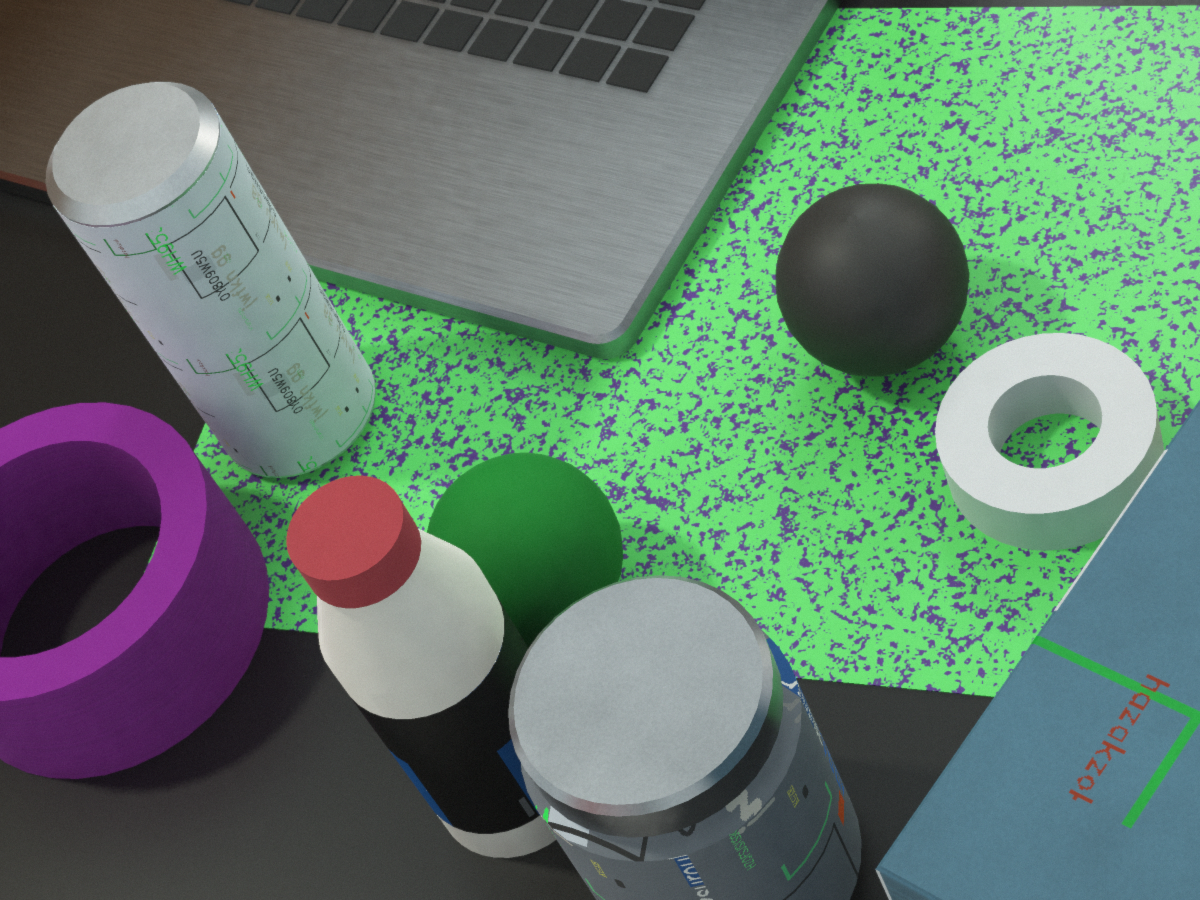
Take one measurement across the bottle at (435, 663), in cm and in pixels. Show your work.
Physical size: about 4.4 cm
Edges: (362, 713), (508, 616)
Size in pixels = sqrt((508 - 362)^2 + (713 - 616)^2) = 175 px
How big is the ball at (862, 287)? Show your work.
Physical size: about 5.5 cm
Edges: (799, 343), (944, 216)
Size in pixels = sqrt((944 - 799)^2 + (343 - 216)^2) = 193 px
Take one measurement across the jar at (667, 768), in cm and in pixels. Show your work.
Physical size: about 6.9 cm
Edges: (546, 823), (808, 706)
Size in pixels = sqrt((808 - 546)^2 + (823 - 706)^2) = 287 px
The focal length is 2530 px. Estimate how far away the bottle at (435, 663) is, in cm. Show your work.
Depth = focal length * physical size / size in pixels = 2530 * 4.4 / 175 = 63.6 cm
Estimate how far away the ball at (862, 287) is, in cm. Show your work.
Depth = focal length * physical size / size in pixels = 2530 * 5.5 / 193 = 72.1 cm
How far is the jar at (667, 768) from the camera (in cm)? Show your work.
Depth = focal length * physical size / size in pixels = 2530 * 6.9 / 287 = 60.8 cm
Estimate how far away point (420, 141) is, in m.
0.855
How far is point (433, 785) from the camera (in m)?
0.671
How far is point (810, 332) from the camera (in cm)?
73.1
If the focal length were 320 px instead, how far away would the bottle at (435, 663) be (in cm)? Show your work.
Depth = focal length * physical size / size in pixels = 320 * 4.4 / 175 = 8.0 cm
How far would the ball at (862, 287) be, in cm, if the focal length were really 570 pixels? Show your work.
Depth = focal length * physical size / size in pixels = 570 * 5.5 / 193 = 16.2 cm
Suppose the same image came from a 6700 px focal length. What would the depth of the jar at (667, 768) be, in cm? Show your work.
Depth = focal length * physical size / size in pixels = 6700 * 6.9 / 287 = 161.1 cm
